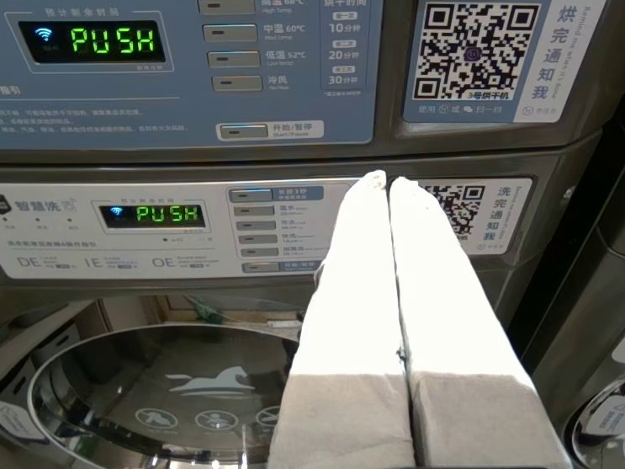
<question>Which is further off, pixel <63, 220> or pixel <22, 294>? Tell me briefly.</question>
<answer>That's pixel <22, 294>.</answer>
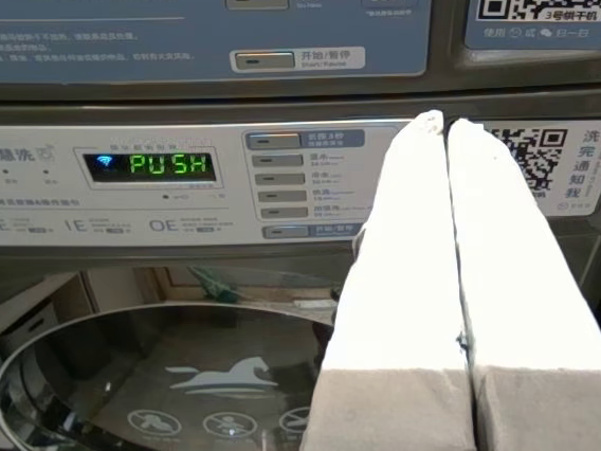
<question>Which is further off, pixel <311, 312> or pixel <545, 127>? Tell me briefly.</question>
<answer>That's pixel <311, 312>.</answer>
